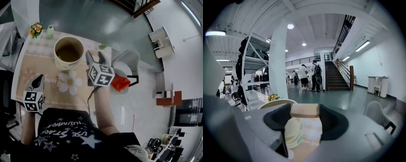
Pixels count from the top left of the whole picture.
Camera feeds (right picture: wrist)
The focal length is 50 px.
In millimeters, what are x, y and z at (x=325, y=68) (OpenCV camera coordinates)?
(1078, -688, 2329)

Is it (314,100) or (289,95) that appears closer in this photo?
(314,100)

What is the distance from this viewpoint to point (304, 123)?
25.8 cm

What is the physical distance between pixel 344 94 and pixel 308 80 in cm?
209.0

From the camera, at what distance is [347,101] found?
1.234 metres

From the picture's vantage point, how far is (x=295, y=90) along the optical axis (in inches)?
117.05

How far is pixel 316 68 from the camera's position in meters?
2.167

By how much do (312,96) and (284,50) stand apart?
1.844 metres

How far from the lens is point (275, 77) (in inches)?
27.66

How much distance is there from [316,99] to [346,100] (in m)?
1.087

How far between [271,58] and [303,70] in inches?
78.95

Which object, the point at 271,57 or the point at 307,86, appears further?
the point at 307,86

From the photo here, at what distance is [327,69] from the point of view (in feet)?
7.607

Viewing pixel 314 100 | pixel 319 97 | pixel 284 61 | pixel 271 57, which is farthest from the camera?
pixel 319 97

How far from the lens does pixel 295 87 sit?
3.639 m

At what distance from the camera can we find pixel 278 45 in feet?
2.281

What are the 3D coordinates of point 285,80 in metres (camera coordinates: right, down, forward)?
(-0.386, -0.023, 0.923)
